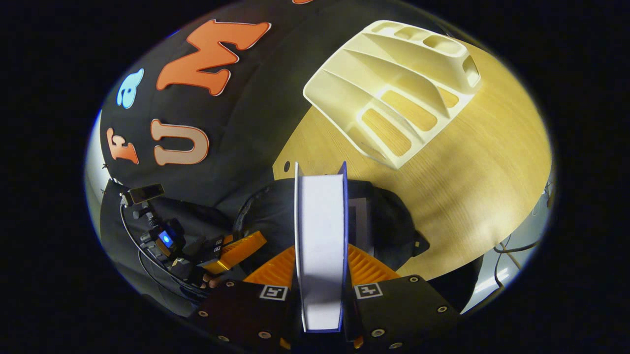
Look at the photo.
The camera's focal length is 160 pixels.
**Give me the range from the camera to the surface at column 426, row 164. Use a full sentence.**
The surface at column 426, row 164 has a depth from the camera of 23.6 centimetres.

**Give me the range from the camera to the book at column 320, row 231. Use a full sentence.**
The book at column 320, row 231 has a depth from the camera of 10.5 centimetres.

**Give me the range from the camera to the surface at column 249, row 287. Use a full sentence.**
The surface at column 249, row 287 has a depth from the camera of 6.1 centimetres.

**Give me the range from the camera to the surface at column 280, row 106. Use a full sentence.**
The surface at column 280, row 106 has a depth from the camera of 56.1 centimetres.

